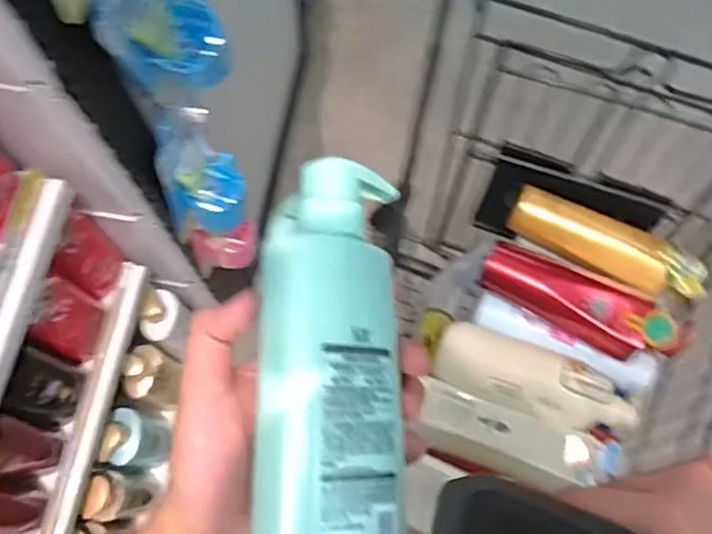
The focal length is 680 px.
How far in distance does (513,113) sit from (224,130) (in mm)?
671

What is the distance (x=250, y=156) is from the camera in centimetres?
137.3

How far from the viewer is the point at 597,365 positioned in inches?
32.24

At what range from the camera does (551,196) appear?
86.3cm

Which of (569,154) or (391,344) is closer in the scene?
(391,344)

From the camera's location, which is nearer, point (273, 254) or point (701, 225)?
point (273, 254)

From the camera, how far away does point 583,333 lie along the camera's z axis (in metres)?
0.813

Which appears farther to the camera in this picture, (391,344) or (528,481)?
(528,481)

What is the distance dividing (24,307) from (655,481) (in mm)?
616

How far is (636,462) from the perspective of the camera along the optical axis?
2.572ft

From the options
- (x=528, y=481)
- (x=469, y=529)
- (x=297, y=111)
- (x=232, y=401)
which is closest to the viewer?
(x=469, y=529)

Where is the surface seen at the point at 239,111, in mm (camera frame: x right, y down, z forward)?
(-229, -304, 1325)

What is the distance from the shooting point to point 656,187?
2.818 feet

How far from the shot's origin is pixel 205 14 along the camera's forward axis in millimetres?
655

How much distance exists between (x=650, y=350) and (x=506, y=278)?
184mm

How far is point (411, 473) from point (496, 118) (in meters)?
0.430

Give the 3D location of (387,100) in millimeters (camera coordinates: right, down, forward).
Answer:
(79, -417, 1694)

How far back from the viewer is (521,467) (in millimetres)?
768

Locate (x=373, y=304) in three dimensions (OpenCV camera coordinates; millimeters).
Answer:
(9, 18, 332)

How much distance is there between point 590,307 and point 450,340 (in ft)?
0.549

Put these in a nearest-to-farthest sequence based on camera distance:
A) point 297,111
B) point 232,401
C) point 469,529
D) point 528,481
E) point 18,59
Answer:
point 469,529 → point 232,401 → point 18,59 → point 528,481 → point 297,111

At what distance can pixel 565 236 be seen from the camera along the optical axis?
844mm

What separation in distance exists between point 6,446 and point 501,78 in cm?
73.6
